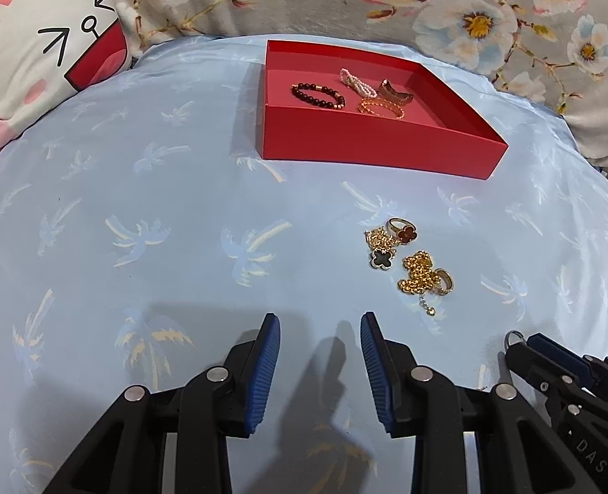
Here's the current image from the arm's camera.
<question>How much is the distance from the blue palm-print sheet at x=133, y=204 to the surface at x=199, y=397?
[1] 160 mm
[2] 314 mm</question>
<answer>[1] 160 mm</answer>
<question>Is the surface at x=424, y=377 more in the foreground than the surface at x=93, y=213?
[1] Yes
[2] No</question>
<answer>[1] Yes</answer>
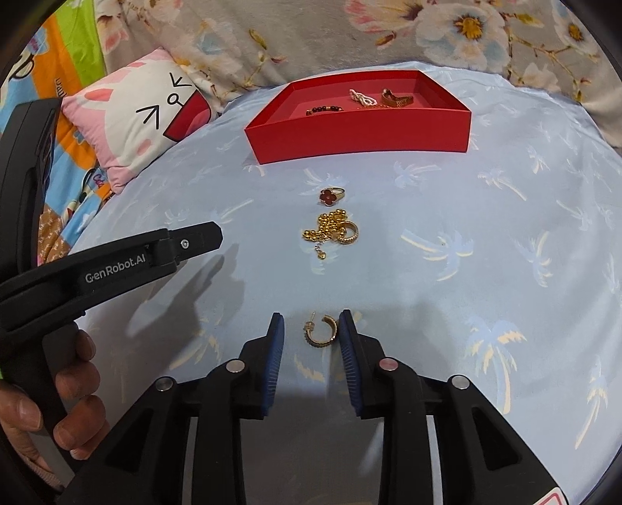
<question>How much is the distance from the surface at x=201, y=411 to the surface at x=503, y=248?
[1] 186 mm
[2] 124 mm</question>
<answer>[1] 186 mm</answer>
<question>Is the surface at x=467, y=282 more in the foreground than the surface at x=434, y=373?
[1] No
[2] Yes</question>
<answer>[1] No</answer>
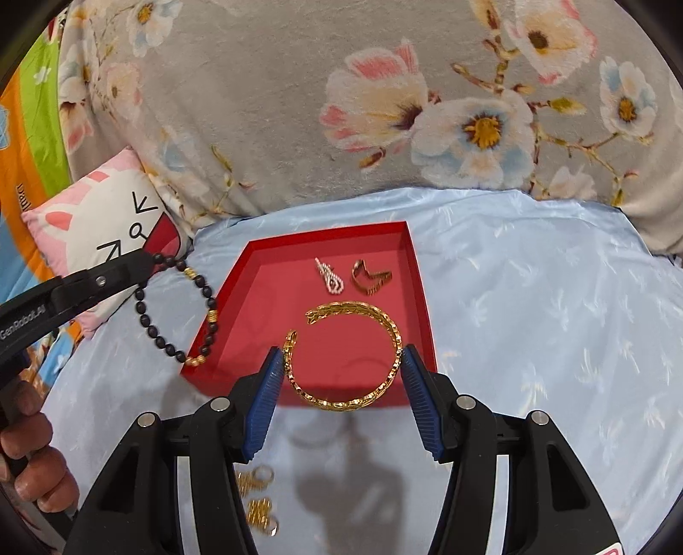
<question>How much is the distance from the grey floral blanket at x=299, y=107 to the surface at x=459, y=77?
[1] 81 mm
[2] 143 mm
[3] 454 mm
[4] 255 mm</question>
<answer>[4] 255 mm</answer>
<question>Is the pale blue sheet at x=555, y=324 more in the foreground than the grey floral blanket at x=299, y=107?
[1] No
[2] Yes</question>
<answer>[2] Yes</answer>
